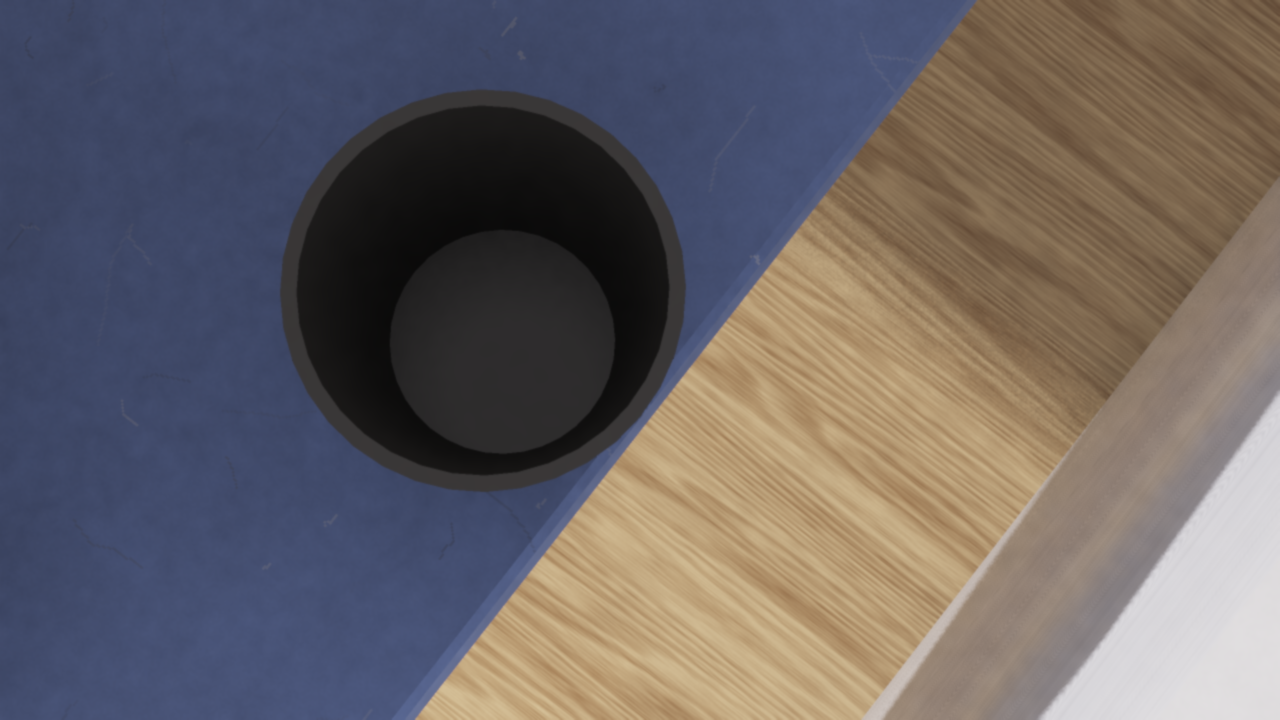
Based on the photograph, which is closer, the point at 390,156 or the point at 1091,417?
the point at 390,156

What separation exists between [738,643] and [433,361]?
613 millimetres

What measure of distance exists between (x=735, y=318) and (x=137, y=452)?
62.6 centimetres

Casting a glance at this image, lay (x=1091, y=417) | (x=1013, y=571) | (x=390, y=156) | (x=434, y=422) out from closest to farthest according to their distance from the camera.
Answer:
(x=390, y=156)
(x=434, y=422)
(x=1013, y=571)
(x=1091, y=417)

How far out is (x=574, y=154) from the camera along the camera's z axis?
70.7 cm

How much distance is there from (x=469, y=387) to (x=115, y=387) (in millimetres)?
73

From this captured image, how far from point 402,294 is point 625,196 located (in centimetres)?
8.3

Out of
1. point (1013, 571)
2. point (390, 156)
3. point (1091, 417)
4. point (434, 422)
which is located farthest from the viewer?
point (1091, 417)

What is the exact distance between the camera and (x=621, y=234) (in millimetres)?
725

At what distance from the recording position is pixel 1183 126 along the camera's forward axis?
1.388 metres

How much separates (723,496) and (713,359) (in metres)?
0.050

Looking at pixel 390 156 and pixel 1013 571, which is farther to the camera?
pixel 1013 571

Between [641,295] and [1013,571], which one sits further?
[1013,571]

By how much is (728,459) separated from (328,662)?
0.617m

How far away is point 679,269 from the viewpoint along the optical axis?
68.9 centimetres

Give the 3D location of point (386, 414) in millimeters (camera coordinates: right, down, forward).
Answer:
(-49, 11, 732)

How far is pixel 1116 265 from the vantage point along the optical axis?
138.3cm

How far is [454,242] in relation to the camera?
0.772 metres

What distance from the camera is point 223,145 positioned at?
0.778 m

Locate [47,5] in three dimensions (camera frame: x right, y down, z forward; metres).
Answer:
(-0.123, -0.073, 0.782)

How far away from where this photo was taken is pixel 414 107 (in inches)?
27.27

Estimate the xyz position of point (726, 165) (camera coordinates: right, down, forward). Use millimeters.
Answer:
(18, -40, 777)

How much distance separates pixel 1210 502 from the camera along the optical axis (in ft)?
1.968
